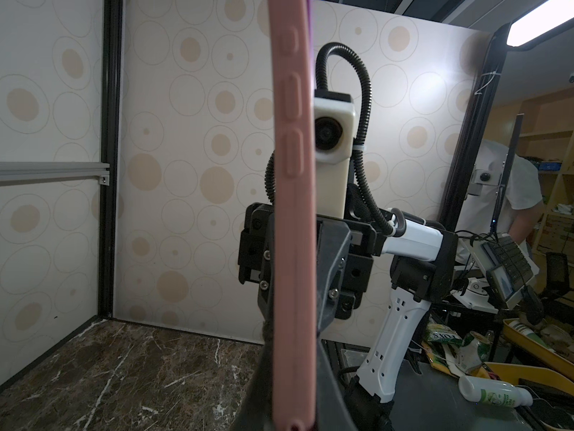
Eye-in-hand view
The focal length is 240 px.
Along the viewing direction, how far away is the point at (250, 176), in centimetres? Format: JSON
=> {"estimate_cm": 73}
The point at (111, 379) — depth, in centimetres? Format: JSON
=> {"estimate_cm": 56}
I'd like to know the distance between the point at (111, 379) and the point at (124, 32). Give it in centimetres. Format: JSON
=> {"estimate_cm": 84}
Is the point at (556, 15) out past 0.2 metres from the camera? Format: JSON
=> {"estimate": true}
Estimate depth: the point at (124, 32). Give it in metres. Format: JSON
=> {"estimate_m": 0.68}
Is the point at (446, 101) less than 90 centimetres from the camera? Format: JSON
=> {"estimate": true}
